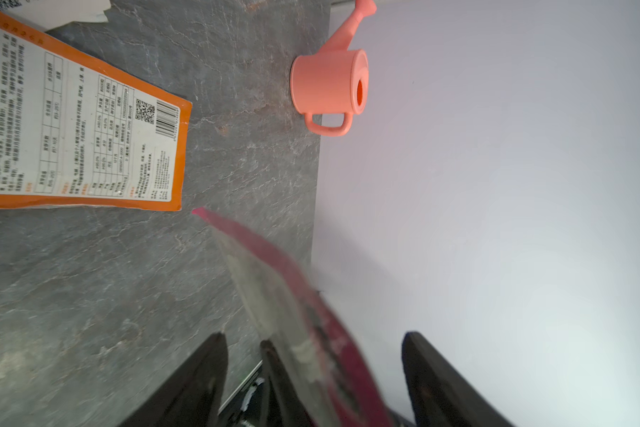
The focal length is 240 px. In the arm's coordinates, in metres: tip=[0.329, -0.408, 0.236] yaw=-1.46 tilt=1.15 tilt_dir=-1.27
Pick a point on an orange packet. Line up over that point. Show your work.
Orange packet: pixel (75, 134)
Going straight down, the gripper lands at: (52, 247)
Gap right in the picture: about 0.030 m
Gap up in the picture: about 0.076 m
Picture right, in the arm's axes = (cos(yaw), sin(yaw)) = (cos(-1.46), sin(-1.46)) = (0.111, -0.994)
Picture up, in the arm's axes = (-sin(yaw), cos(yaw)) = (0.994, 0.111)
Move = gap right * picture right + gap up * picture up = 0.030 * (0.111, -0.994) + 0.076 * (0.994, 0.111) = (0.079, -0.021) m
New position = tip + move = (0.329, -0.408) + (0.079, -0.021) = (0.408, -0.429) m
Distance to move = sqrt(0.079^2 + (-0.021)^2) = 0.082 m
Lined up already (within 0.02 m)? 0.082 >= 0.02, so no
